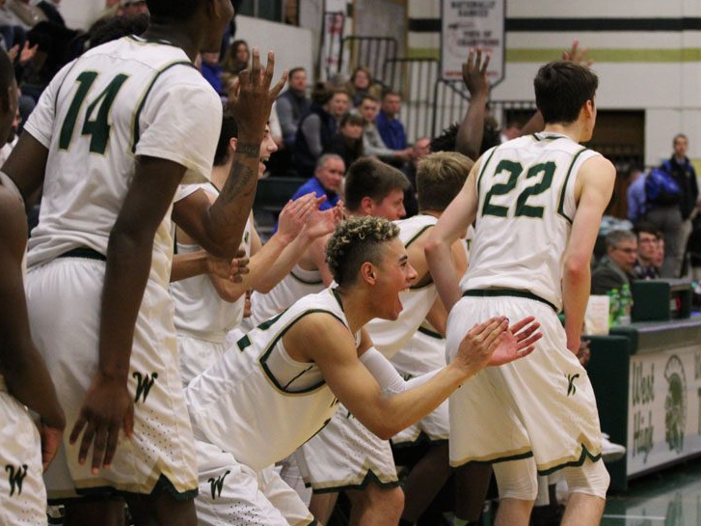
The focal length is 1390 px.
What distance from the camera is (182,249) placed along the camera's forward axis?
5122mm

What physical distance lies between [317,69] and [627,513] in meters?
13.8

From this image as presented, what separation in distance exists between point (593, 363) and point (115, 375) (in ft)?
17.4

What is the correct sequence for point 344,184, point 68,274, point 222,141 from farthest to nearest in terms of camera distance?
point 344,184 → point 222,141 → point 68,274

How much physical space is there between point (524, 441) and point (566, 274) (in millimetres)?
692

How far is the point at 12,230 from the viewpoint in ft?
10.2

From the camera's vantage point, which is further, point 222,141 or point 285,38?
point 285,38

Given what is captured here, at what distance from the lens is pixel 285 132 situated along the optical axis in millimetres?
15503

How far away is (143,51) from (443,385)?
1377 millimetres

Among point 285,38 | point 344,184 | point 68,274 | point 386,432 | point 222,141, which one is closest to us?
point 68,274

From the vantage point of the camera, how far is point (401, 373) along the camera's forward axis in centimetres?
635

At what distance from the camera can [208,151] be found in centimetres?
334

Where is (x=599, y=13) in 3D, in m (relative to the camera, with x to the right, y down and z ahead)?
(4.47, -4.49, 24.94)

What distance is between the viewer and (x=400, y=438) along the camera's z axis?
20.8ft

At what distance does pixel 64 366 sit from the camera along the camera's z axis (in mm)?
3285

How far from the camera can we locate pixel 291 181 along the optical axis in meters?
14.4

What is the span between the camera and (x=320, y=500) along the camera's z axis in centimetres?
594

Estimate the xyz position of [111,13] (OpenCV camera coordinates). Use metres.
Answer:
(-2.26, -2.36, 13.05)

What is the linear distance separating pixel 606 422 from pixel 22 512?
17.9 ft

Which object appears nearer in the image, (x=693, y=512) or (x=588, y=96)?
(x=588, y=96)

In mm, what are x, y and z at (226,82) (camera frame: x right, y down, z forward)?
(-1259, -1825, 14012)

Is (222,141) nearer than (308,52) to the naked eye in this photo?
Yes

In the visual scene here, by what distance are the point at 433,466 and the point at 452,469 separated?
0.14m
